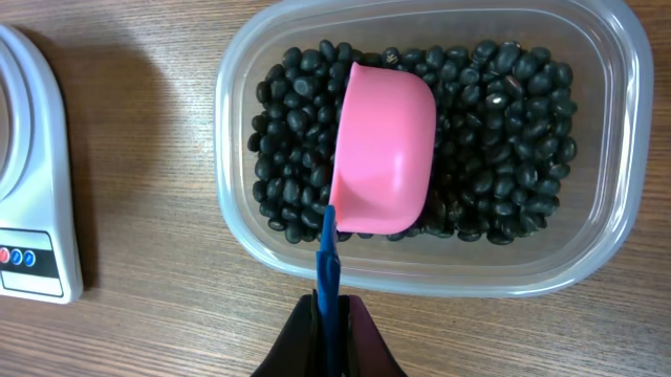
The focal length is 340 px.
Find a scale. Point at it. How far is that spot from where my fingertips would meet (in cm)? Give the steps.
Where the fingertips would meet: at (331, 312), depth ~ 9.5 cm
Scale: at (40, 271), depth ~ 26.3 cm
Forward = object depth - fingertip depth = 26.3 - 9.5 = 16.8 cm
Right of the fingertips ~ -22.8 cm
Down from the fingertips ~ 3.1 cm
Distance = sqrt(forward**2 + right**2 + down**2) = sqrt(16.8**2 + (-22.8)**2 + 3.1**2) = 28.5 cm
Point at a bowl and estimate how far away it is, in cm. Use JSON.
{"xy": [590, 31], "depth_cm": 11.4}
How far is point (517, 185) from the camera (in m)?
0.151
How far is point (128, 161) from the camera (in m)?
0.255
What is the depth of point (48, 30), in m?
0.261
